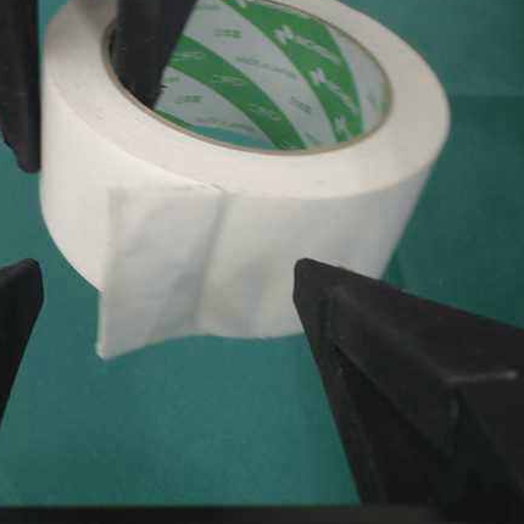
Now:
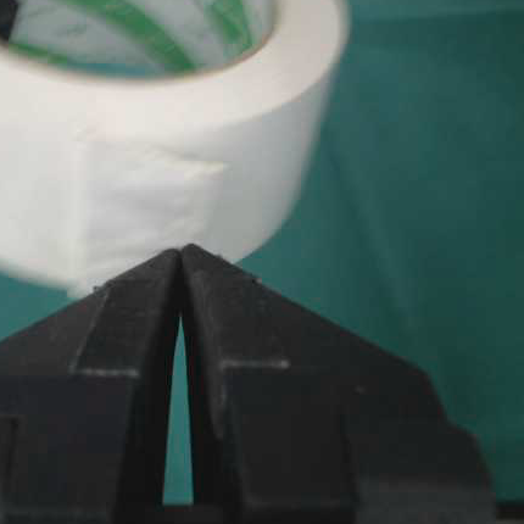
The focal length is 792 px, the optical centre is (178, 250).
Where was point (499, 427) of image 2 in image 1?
out of view
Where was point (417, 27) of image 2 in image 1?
[472, 104]
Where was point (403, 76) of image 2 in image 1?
[458, 150]
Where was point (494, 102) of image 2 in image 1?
out of view
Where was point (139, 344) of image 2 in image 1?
on the gripper
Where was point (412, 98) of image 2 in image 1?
[466, 172]
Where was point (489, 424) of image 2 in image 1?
out of view
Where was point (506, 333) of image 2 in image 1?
out of view
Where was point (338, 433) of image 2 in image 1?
on the gripper
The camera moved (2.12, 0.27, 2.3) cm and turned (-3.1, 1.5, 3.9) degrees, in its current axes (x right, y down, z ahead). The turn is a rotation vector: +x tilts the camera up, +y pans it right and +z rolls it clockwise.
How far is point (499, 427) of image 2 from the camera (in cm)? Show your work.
Same point in image 1: out of view, so can't triangulate
Depth: about 30.9 cm
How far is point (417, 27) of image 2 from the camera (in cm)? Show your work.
Same point in image 1: (472, 104)
Lens distortion: small
Corrected for the turn = (472, 104) rotated by (3.1, -1.5, -3.9) degrees = (440, 42)
Parallax in x = 440 - 417 = 23 px
Pixels from centre = 440 - 178 = 262 px
Depth = (focal length * move right - pixels from centre * move ahead) / parallax = (792 * 2.12 - 262 * 2.3) / 23 = (1679.04 - 602.6) / 23 = 1076.44 / 23 = 46.8 cm
